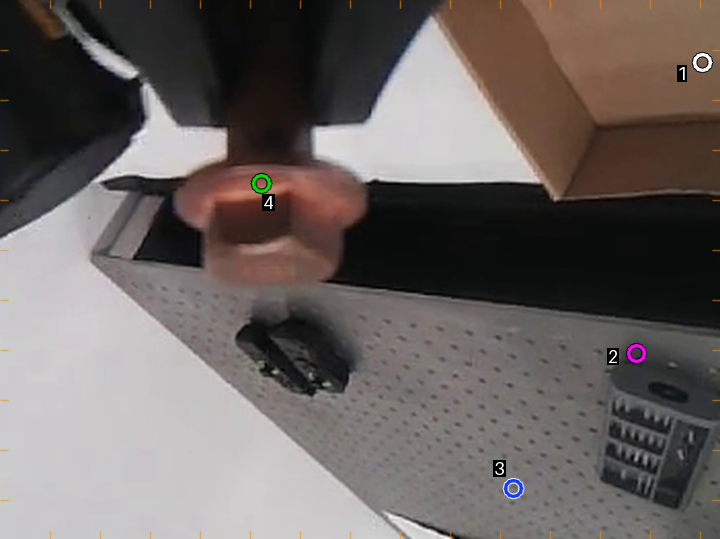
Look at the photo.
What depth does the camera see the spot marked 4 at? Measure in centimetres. 9.8 cm
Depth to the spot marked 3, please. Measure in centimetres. 96.2 cm
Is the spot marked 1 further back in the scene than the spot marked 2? no
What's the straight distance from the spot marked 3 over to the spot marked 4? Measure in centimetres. 90.4 cm
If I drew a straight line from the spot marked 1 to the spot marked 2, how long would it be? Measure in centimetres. 20.4 cm
